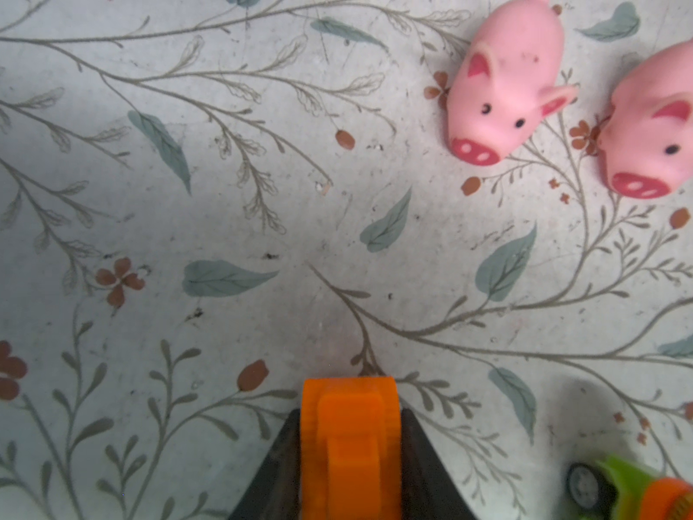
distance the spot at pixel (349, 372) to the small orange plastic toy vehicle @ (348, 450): 2.8 cm
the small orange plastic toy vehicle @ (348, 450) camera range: 7.4 cm
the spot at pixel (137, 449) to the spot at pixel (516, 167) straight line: 16.2 cm
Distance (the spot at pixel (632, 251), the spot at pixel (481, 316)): 6.4 cm
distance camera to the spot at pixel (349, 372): 10.1 cm
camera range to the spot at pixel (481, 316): 10.4 cm
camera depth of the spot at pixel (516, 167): 11.0 cm
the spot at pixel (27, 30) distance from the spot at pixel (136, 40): 3.8 cm
